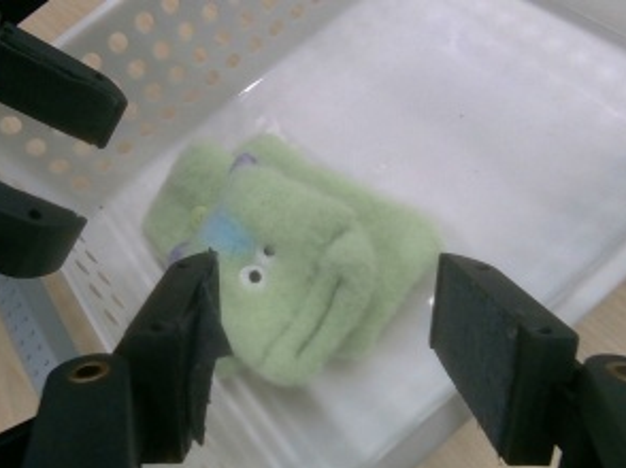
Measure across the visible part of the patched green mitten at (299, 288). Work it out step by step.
Actual size ≈ 7.2 cm
Opposite edges: (205, 218), (354, 329)
Size in the image = √((354 - 205)² + (329 - 218)²) = 186 px
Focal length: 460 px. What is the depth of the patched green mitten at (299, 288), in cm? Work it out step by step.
Distance = focal length × actual size / size in the image = 460 × 7.2 / 186 = 17.8 cm
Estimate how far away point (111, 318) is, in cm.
19.6
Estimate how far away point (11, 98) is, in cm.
15.1
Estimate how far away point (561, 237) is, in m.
0.19
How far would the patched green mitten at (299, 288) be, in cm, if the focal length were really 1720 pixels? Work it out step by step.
Distance = focal length × actual size / size in the image = 1720 × 7.2 / 186 = 66.6 cm
